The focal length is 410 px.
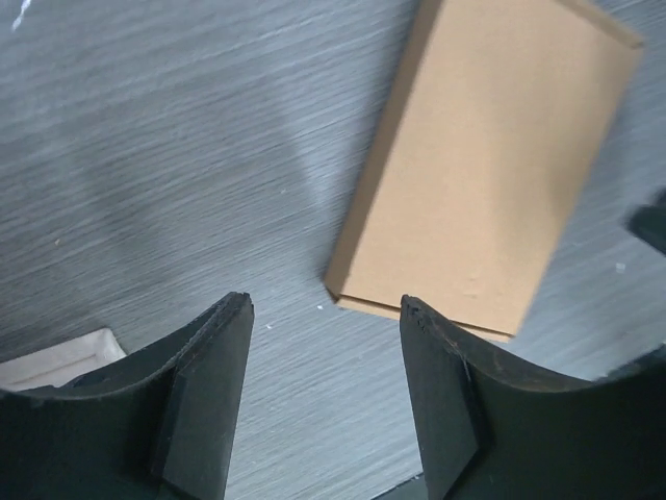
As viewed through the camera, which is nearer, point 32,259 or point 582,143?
point 32,259

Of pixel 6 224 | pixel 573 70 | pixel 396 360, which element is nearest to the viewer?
pixel 6 224

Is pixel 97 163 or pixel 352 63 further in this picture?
pixel 352 63

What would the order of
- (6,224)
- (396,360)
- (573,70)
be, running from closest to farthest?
(6,224) → (573,70) → (396,360)

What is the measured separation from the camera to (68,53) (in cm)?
19.3

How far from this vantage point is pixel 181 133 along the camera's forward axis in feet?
0.708

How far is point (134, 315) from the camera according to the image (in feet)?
0.766

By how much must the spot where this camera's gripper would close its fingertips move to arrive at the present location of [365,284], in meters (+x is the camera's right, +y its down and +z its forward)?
(0.021, 0.000, 0.085)

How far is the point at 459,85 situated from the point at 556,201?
100 millimetres

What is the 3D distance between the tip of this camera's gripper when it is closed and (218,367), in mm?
52

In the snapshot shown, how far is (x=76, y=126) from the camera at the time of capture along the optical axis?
0.662 feet

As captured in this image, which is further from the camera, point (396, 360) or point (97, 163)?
point (396, 360)

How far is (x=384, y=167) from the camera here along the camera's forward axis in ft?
0.725

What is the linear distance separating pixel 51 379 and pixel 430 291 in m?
0.218

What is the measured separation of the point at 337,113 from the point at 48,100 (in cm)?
14.6

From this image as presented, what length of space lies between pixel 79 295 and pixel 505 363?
0.736ft

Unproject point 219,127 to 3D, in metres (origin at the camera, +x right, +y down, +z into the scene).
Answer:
(-0.062, -0.067, 0.220)

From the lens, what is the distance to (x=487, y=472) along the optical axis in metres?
0.072

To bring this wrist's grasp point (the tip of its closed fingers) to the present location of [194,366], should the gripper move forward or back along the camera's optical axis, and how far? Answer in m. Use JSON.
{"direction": "back", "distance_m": 0.062}

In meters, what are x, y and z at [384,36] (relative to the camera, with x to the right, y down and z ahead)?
(0.029, -0.123, 0.232)

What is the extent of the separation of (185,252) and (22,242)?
8.0cm

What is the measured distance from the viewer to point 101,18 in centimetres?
19.3

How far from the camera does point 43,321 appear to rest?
221 millimetres

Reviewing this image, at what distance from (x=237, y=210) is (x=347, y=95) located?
0.300 feet

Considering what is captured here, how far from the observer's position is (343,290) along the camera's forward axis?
23.1 centimetres

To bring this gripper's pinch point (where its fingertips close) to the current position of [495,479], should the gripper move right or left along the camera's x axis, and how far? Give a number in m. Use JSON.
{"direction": "right", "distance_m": 0.032}

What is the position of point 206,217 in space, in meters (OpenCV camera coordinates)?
(-0.072, -0.020, 0.231)
